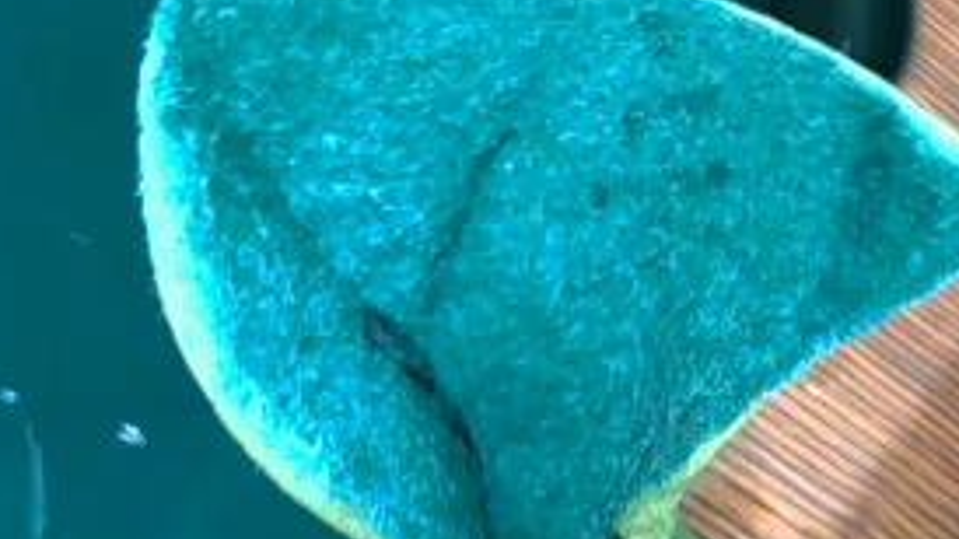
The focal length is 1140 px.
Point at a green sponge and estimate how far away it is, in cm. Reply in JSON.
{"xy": [544, 201], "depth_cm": 9.5}
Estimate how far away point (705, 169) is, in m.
0.097
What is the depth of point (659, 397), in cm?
8.9
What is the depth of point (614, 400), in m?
0.089
